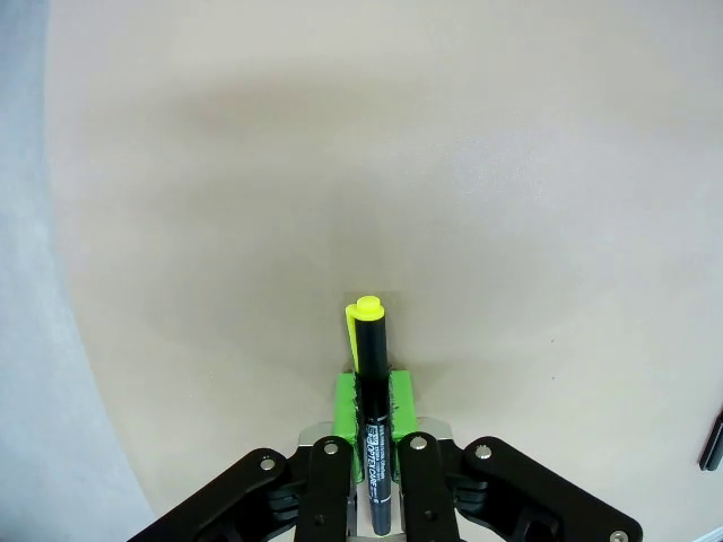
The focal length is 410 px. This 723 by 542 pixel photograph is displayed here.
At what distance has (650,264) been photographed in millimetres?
141

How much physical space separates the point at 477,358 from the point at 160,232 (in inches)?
5.16

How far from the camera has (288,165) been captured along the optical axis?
13.3cm

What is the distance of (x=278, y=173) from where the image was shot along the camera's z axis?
13.4 cm

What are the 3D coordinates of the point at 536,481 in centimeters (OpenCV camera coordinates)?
(4.3, 5.1, 8.4)

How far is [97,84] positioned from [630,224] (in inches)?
8.47

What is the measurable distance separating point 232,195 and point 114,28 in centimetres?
8.5

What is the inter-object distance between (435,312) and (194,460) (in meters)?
0.136

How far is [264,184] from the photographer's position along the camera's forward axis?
5.31 inches

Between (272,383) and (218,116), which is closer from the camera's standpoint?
(218,116)

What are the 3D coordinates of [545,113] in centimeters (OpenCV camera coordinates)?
(6.5, -5.6, 12.5)

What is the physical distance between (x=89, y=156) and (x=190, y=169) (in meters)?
0.047

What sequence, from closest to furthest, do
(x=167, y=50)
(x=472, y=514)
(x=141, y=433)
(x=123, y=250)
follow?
(x=472, y=514), (x=167, y=50), (x=123, y=250), (x=141, y=433)

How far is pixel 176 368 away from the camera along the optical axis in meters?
0.159

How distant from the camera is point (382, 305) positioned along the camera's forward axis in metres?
0.148

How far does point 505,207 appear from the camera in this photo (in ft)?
0.446

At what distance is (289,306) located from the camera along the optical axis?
5.86 inches

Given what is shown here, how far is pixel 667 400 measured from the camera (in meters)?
0.164

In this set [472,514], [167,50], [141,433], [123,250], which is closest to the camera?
[472,514]

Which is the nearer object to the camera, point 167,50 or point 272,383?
point 167,50

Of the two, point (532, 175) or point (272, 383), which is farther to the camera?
point (272, 383)

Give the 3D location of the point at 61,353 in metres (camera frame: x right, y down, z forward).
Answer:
(-0.146, 0.039, 0.160)

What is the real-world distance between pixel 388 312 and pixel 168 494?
0.162 m
